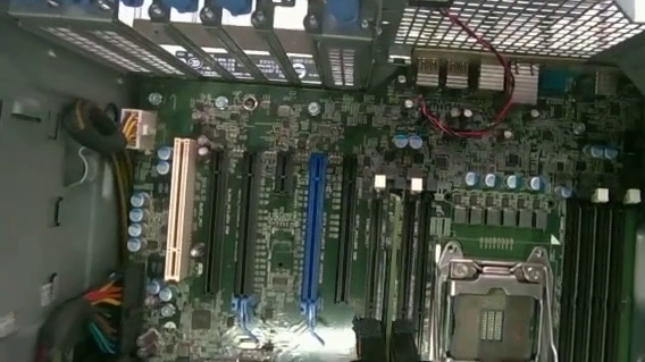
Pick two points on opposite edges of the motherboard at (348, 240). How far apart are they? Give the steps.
Physical size ~ 27.1 cm
Opposite edges: (130, 249), (565, 233)
Size in the image = sqrt((565 - 130)**2 + (249 - 233)**2) = 435 px
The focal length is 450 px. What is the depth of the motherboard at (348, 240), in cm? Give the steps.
Distance = focal length * physical size / size in the image = 450 * 27.1 / 435 = 28.0 cm
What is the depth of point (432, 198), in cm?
27.3
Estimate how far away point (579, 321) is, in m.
0.280
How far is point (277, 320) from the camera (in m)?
0.278
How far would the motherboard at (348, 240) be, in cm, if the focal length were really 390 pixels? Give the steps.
Distance = focal length * physical size / size in the image = 390 * 27.1 / 435 = 24.3 cm
